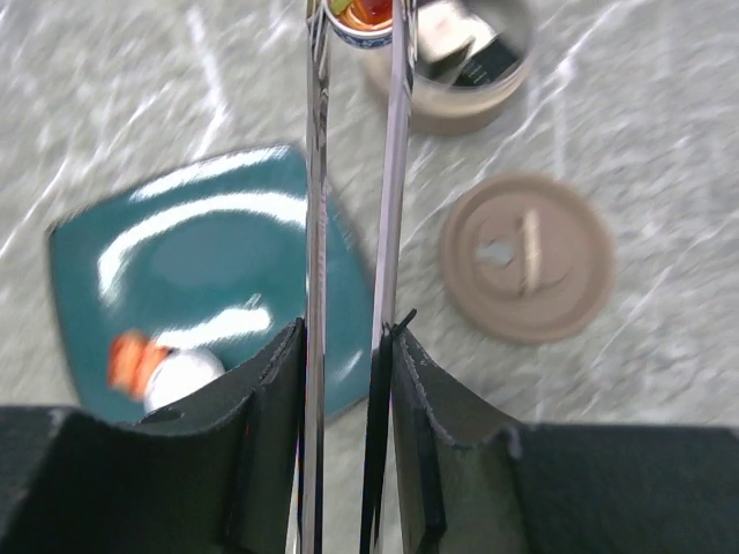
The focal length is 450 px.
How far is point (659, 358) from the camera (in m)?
0.30
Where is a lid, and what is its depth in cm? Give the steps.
Location: (527, 248)
Opposite edges: (440, 258), (613, 258)
Size in the image = 613 - 440 = 173 px
True size ≈ 11.5 cm
Distance from the camera = focal length * true size / size in the image = 450 * 11.5 / 173 = 29.9 cm
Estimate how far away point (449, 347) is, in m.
0.30
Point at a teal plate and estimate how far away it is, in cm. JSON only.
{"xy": [188, 259], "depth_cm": 28.8}
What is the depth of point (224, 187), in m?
0.29
